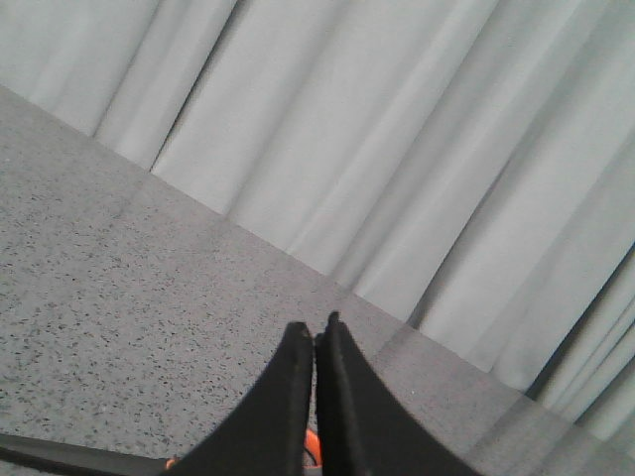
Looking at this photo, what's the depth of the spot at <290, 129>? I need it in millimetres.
640
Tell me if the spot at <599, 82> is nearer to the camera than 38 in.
yes
